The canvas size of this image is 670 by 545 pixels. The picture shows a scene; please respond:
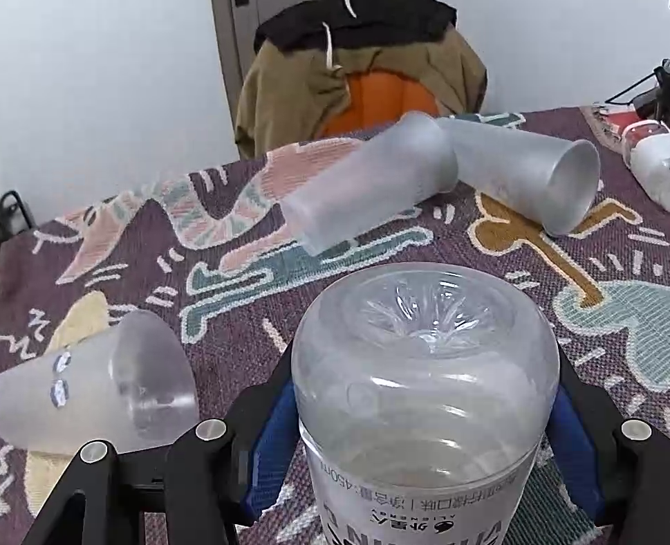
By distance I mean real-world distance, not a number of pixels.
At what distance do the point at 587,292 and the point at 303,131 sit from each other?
842 millimetres

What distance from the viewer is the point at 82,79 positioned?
1.312 m

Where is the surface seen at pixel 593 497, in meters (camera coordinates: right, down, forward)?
(0.045, 0.044, 0.060)

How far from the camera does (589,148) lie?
299 millimetres

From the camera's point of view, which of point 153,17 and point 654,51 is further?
point 153,17

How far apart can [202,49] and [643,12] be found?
1456 mm

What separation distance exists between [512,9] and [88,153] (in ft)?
5.452

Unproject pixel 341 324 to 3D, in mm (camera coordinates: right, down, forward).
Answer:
(1, 11, 93)

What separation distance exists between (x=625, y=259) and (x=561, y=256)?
0.190 ft

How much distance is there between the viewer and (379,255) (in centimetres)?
35.3

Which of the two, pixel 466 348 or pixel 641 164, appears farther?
pixel 641 164

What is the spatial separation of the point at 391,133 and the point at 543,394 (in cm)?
32.5

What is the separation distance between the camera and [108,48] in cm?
127.9

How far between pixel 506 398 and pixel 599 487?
1.05 inches

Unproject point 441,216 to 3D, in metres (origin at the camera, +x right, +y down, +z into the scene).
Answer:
(0.098, -0.051, 0.383)

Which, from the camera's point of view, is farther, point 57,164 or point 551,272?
point 57,164

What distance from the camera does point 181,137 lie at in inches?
62.53

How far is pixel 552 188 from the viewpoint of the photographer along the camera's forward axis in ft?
0.977

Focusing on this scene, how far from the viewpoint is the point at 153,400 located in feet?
0.709

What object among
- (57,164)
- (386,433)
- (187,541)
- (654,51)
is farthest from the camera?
(57,164)

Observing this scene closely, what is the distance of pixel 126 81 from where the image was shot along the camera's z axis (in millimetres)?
1382

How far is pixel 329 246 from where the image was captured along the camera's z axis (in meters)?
0.365

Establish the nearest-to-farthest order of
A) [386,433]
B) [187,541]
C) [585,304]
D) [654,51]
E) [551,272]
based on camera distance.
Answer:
[187,541], [386,433], [585,304], [551,272], [654,51]
